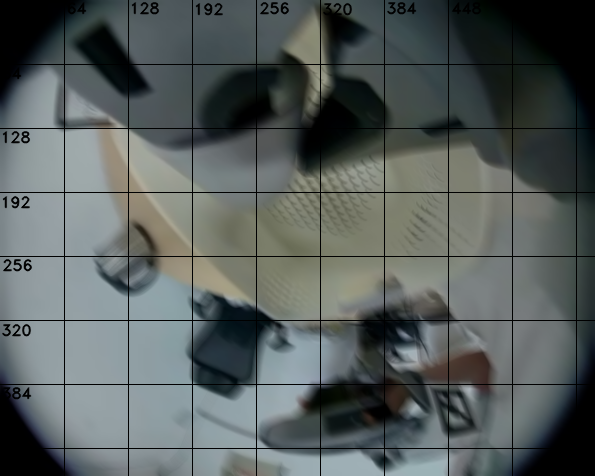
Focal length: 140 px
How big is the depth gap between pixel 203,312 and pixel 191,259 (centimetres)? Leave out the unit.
26.0

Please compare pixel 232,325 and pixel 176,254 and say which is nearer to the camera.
pixel 176,254

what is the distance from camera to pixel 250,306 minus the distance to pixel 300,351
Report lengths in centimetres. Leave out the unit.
-28.4

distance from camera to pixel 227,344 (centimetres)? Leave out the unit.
77.9

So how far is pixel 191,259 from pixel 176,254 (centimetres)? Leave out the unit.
8.5

